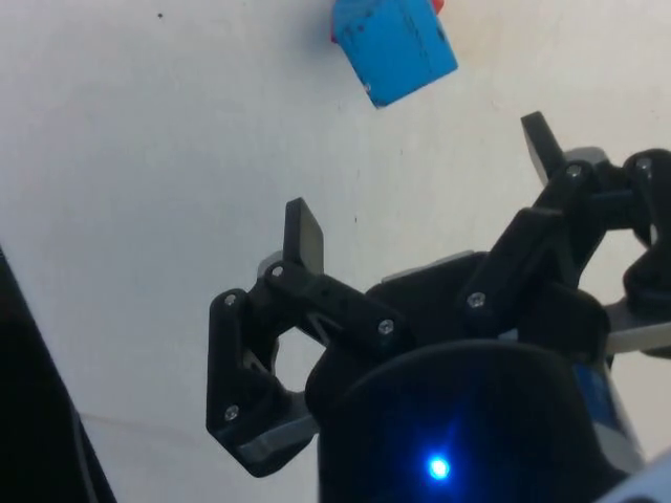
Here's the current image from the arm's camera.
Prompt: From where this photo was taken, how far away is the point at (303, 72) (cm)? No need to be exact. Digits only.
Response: 44

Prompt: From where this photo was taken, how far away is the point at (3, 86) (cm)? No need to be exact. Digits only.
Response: 45

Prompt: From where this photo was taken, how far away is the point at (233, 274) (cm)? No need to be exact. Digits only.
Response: 55

